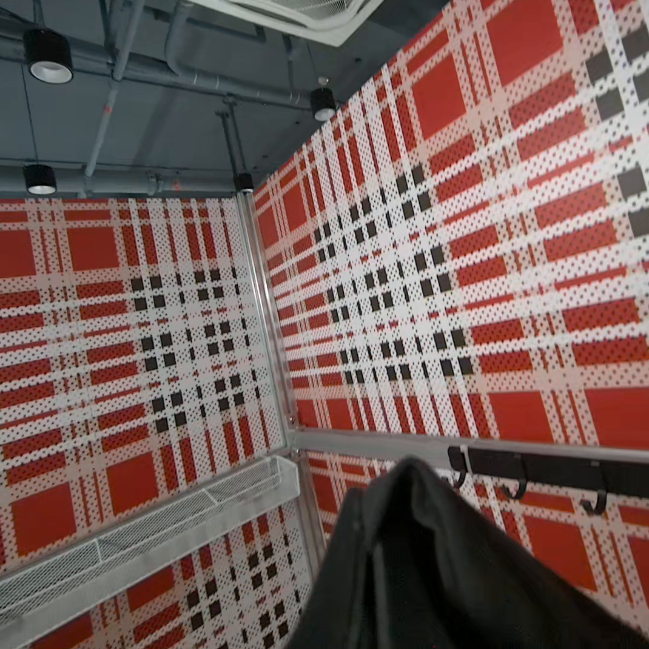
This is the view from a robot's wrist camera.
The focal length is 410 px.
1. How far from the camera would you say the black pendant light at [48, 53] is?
1807 mm
